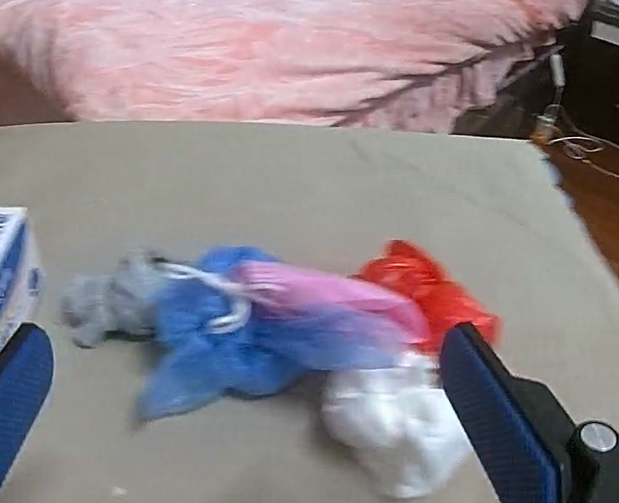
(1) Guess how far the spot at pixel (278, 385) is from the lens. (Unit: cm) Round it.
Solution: 24 cm
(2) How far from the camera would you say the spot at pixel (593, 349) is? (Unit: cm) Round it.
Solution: 28 cm
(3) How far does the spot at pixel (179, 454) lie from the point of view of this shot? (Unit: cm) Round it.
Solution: 22 cm
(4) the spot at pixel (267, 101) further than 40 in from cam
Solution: no
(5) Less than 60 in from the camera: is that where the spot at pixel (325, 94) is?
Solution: yes
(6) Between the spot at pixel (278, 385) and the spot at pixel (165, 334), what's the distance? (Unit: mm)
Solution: 57 mm
